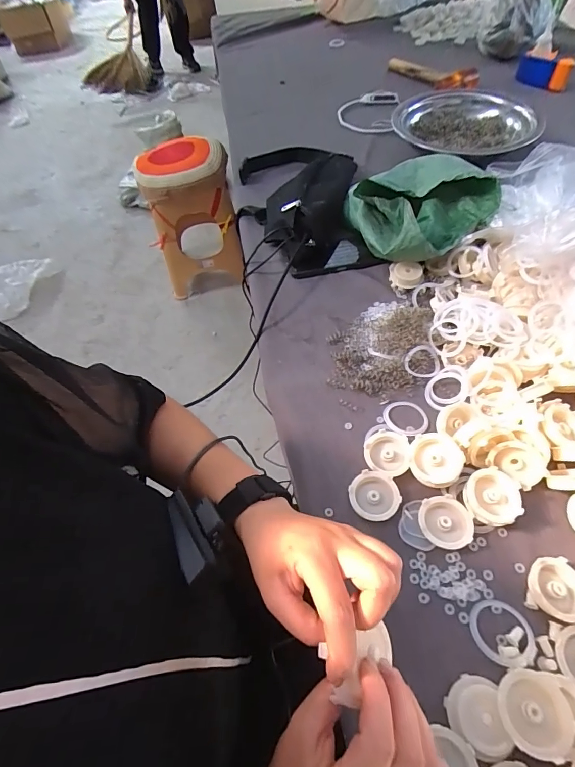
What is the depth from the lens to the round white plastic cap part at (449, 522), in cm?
41.2
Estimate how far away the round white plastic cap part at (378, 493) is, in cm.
43.1
